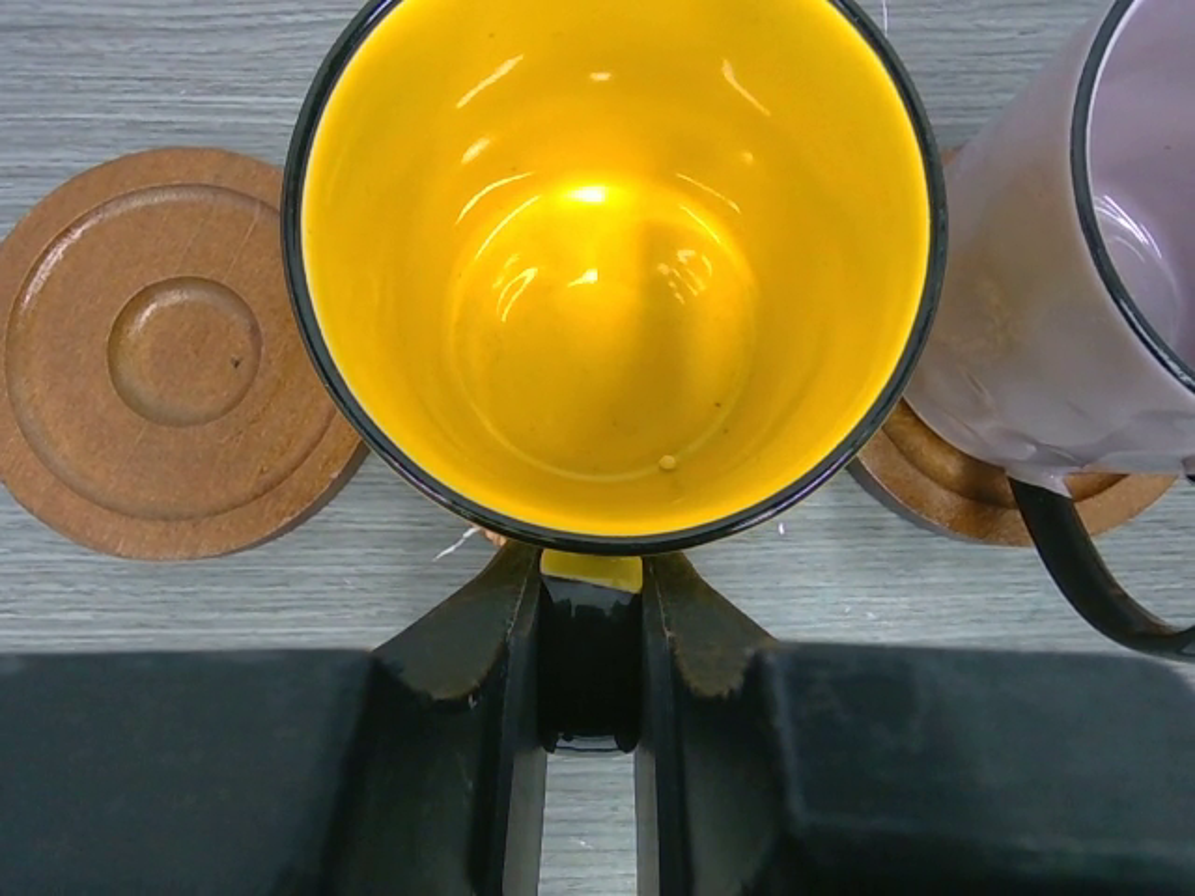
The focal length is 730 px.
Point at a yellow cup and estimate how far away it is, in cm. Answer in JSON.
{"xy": [617, 247], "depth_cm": 14.7}
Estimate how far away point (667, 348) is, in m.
0.147
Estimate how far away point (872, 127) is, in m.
0.102
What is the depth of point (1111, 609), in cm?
14.0
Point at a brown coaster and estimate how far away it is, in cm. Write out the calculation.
Location: (172, 430)
Endpoints: (93, 171), (209, 555)
Apparent size = sqrt((209 - 93)^2 + (555 - 171)^2) = 401 px
Physical size ≈ 10.7 cm
Distance = focal length * physical size / apparent size = 730 * 10.7 / 401 = 19.5 cm
